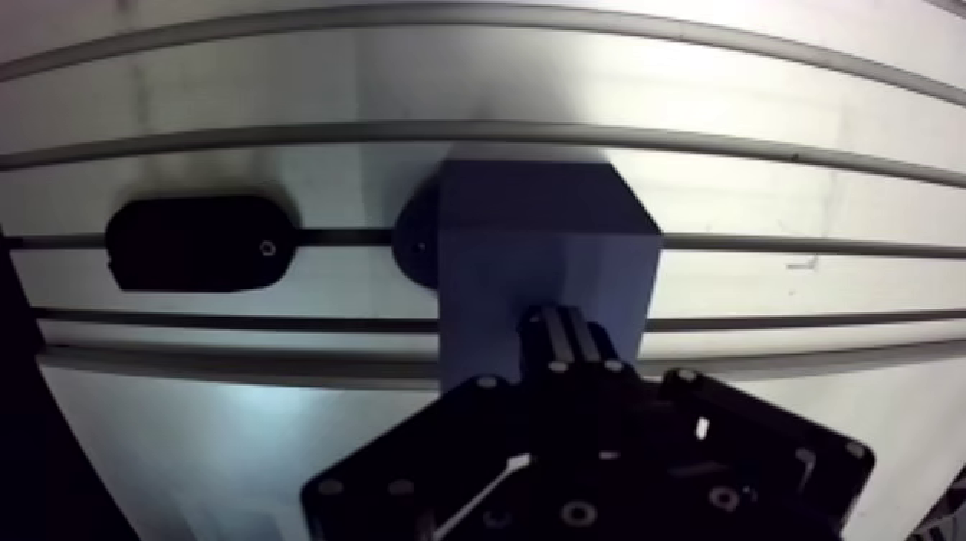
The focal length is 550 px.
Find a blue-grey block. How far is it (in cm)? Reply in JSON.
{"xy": [548, 228], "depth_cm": 17.6}
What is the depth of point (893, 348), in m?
0.294
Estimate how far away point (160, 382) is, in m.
0.281
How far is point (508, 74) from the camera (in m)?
0.213
